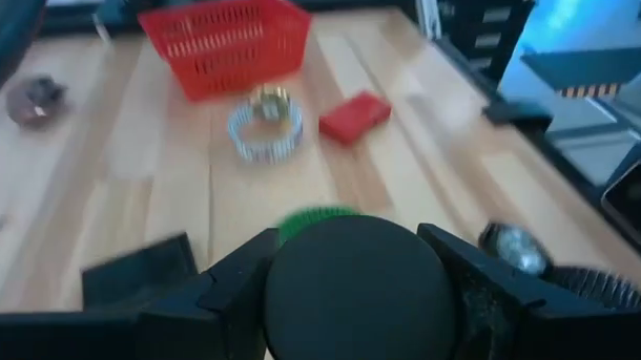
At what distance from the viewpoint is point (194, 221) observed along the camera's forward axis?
0.791 feet

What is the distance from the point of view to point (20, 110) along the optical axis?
0.997ft

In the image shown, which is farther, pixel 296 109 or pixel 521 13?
pixel 521 13

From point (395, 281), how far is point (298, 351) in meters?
0.03

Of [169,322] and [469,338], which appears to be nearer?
[169,322]

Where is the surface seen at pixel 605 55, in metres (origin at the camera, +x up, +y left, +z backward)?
(0.797, -1.818, -2.146)

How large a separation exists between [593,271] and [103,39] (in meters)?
0.56

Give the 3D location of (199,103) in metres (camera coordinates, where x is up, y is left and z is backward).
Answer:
(0.077, 0.122, -0.343)

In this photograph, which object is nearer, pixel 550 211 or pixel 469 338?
pixel 469 338

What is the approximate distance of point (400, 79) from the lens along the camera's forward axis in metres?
0.37

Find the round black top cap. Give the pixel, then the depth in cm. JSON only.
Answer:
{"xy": [357, 298], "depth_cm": 7.5}

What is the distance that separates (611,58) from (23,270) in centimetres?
288.6

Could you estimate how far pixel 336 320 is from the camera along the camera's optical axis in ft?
0.24

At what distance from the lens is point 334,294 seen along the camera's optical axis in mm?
75

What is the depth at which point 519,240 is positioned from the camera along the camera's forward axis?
0.21 metres

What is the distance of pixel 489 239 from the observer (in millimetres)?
213

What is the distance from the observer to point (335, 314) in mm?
73

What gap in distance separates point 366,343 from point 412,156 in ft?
0.77
